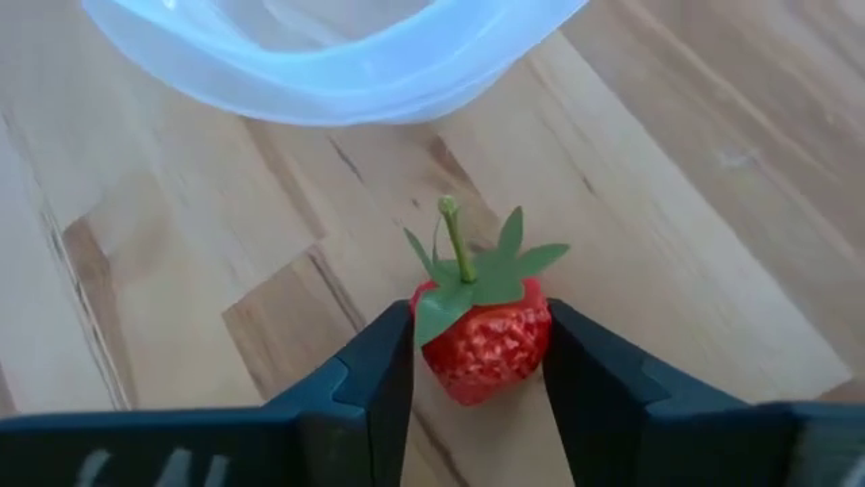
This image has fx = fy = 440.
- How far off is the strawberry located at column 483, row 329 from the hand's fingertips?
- 16 millimetres
